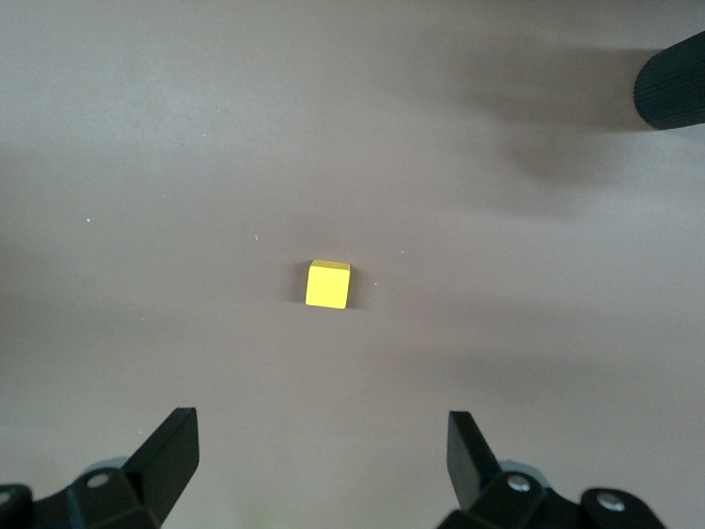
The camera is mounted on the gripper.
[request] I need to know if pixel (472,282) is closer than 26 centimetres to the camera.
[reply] No
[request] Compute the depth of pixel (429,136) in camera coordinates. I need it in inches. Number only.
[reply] 21.0
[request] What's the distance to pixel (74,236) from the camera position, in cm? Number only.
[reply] 55.5
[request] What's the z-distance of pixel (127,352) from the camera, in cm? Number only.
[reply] 58.6
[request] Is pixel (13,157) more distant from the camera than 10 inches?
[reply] Yes
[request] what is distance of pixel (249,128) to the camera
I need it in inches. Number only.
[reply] 20.9
